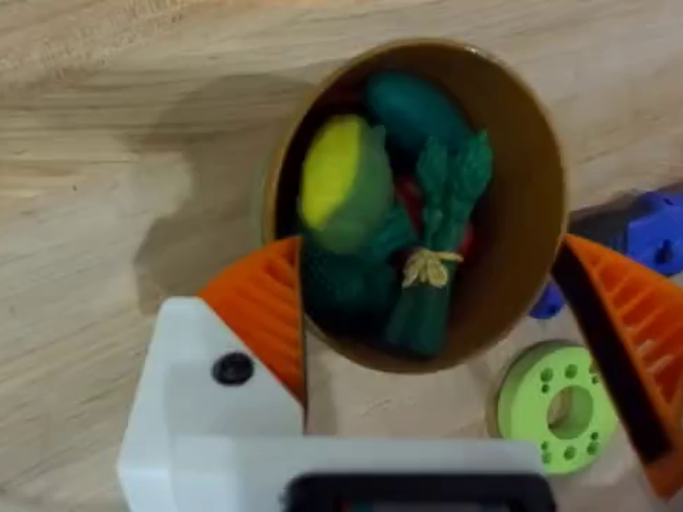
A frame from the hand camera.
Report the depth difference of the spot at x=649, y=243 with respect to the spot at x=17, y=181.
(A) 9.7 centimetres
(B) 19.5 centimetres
(A) 9.7 centimetres
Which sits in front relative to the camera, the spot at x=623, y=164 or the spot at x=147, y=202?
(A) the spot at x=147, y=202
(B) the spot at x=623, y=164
(A) the spot at x=147, y=202
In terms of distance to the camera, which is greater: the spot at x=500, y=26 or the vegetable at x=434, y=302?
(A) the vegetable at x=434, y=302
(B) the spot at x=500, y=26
(B) the spot at x=500, y=26
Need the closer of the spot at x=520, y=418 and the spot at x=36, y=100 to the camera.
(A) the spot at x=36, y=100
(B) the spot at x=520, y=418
(A) the spot at x=36, y=100
